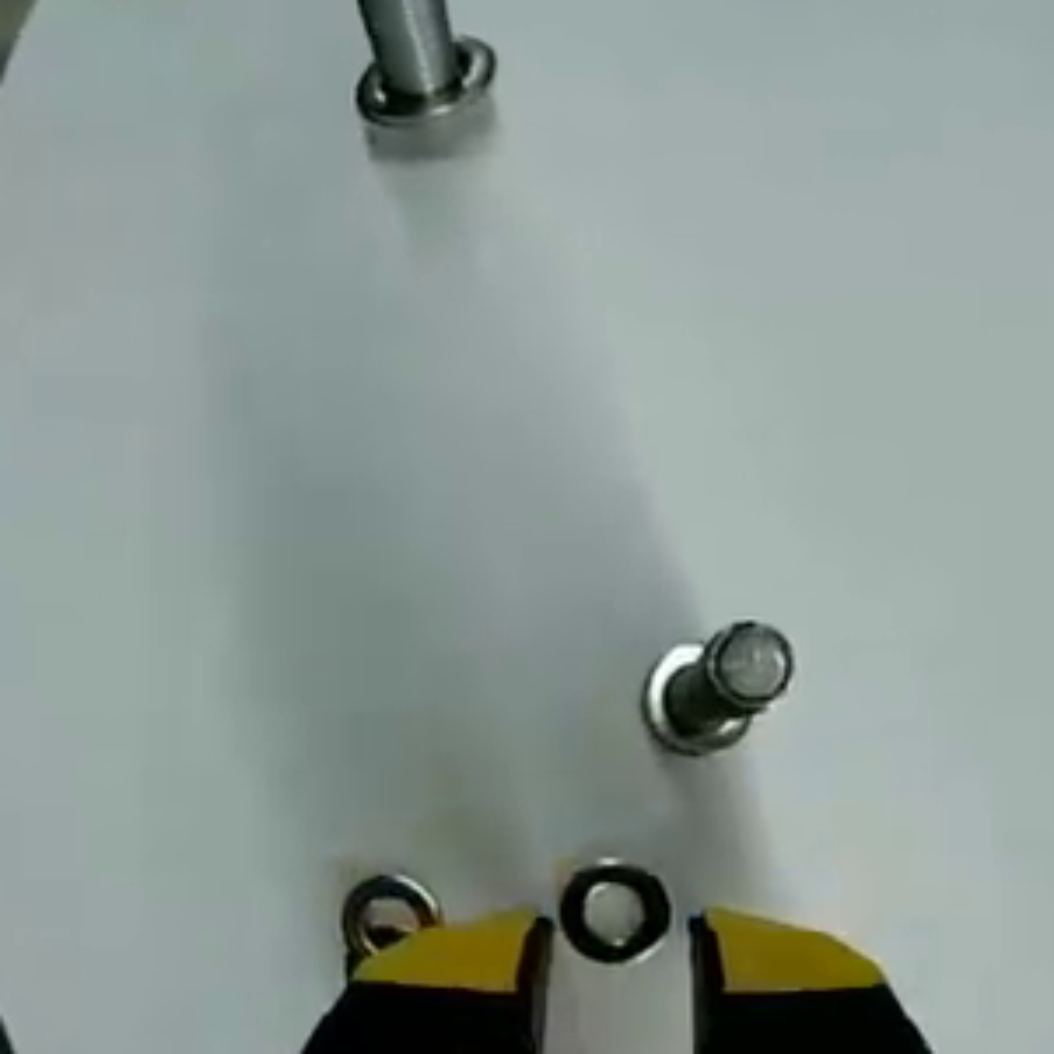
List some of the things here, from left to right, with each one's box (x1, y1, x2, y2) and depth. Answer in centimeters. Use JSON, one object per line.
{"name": "metal ring", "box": [340, 872, 445, 966], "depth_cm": 12.4}
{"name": "metal ring", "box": [354, 39, 497, 126], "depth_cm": 15.0}
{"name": "metal ring", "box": [557, 861, 672, 966], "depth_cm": 12.4}
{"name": "silver metal bolt", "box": [644, 620, 795, 756], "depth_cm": 11.5}

